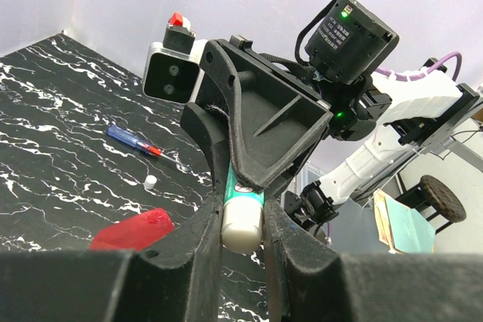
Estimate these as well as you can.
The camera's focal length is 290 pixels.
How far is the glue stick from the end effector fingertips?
3.4 centimetres
